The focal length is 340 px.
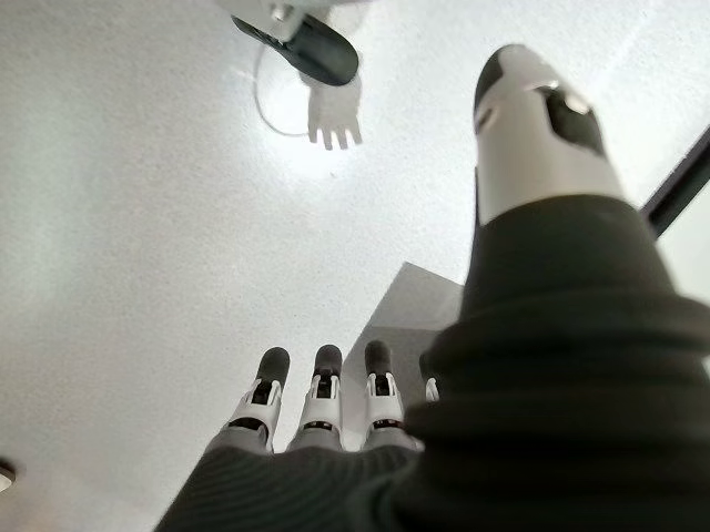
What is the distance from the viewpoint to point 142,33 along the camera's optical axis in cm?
50.5

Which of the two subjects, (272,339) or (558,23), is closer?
(558,23)

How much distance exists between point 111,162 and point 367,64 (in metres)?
0.465

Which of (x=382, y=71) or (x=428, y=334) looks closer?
(x=382, y=71)

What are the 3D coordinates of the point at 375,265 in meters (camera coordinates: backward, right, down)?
(-0.739, 0.062, -0.009)

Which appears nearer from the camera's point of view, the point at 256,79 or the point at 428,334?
the point at 256,79

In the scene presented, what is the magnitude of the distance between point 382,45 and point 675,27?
1.708 feet

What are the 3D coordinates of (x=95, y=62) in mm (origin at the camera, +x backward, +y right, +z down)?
(-518, -381, -315)

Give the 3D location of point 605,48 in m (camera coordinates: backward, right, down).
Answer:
(-0.592, 0.448, -0.386)

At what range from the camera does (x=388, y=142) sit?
0.621m

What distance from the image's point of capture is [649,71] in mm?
616

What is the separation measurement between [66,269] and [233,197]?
14.41 inches

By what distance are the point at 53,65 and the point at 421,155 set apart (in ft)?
1.978

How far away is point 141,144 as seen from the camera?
22.75 inches

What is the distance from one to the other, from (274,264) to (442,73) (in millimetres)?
468

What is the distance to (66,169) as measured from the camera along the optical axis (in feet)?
1.918

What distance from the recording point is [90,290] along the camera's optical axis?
0.698 m

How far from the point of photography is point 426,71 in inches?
22.57

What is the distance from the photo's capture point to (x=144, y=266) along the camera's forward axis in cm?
68.5

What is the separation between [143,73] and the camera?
20.87 inches

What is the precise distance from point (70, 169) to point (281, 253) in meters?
0.383
